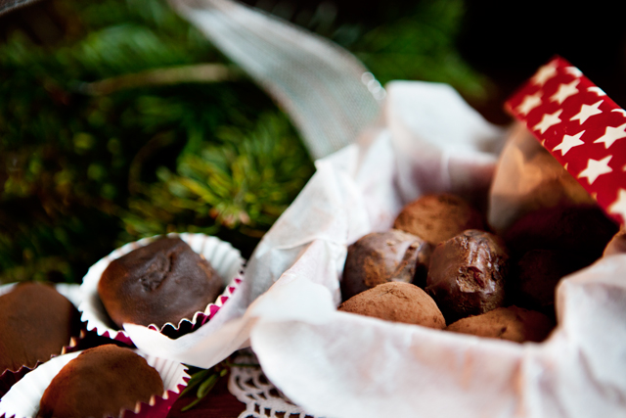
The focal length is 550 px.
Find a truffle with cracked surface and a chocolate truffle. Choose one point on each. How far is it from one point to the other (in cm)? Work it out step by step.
Truffle with cracked surface: pixel (468, 274), depth ≈ 14.0 cm
Chocolate truffle: pixel (158, 284), depth ≈ 15.5 cm
Gap in the image plane ≈ 8.3 cm
Depth gap = 15.5 - 14.0 = 1.5 cm
Total distance = sqrt(gap in the image plane^2 + depth gap^2) = sqrt(8.3^2 + 1.5^2) = 8.4 cm
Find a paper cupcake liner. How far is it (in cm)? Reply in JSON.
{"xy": [201, 247], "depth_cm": 17.8}
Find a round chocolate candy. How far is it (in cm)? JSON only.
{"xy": [396, 304], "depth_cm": 13.5}
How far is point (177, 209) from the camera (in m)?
0.19
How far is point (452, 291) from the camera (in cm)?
14.0
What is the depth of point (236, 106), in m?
0.25
